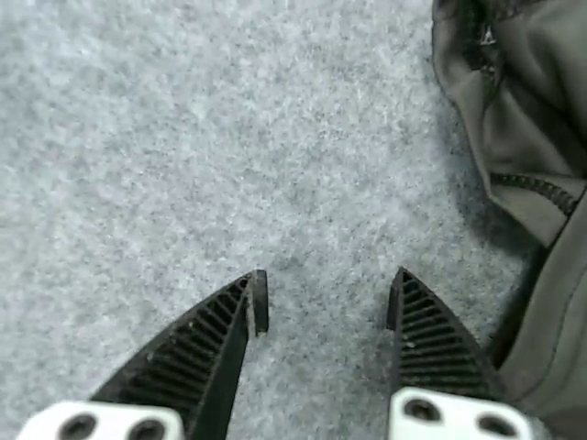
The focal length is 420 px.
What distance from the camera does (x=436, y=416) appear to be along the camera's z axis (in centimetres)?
7.2

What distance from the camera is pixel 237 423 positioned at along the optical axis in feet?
0.434

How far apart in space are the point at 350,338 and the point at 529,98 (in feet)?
0.299

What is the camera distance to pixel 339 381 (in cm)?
13.2

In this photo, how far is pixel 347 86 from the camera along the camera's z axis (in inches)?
4.97

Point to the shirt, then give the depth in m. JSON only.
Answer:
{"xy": [523, 137], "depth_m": 0.128}

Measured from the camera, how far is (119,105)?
0.127 metres

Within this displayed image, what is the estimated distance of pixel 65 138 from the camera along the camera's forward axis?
12.7 centimetres

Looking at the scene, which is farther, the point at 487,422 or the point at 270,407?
the point at 270,407

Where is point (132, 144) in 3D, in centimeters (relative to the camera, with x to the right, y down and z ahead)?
(-4.6, -2.2, 12.8)

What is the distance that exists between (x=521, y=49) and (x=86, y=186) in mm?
132

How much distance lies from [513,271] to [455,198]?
30 millimetres

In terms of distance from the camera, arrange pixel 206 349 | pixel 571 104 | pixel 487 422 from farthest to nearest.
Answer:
pixel 571 104
pixel 206 349
pixel 487 422

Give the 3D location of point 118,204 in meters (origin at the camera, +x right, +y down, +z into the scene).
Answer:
(-0.050, -0.003, 0.129)

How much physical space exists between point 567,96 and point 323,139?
0.069m

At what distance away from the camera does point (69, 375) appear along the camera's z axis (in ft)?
0.429

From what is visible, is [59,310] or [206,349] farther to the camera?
[59,310]

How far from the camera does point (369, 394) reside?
133 millimetres
